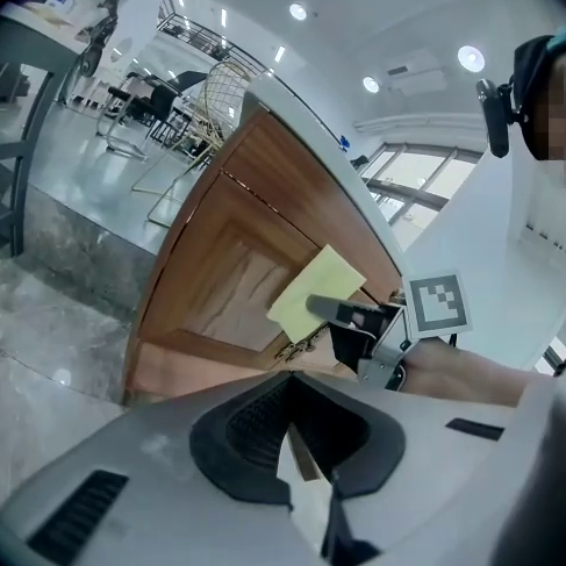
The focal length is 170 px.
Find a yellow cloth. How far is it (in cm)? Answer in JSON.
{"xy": [328, 276], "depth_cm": 23.8}
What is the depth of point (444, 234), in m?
2.12
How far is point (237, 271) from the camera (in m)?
0.22
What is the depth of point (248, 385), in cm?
8.7
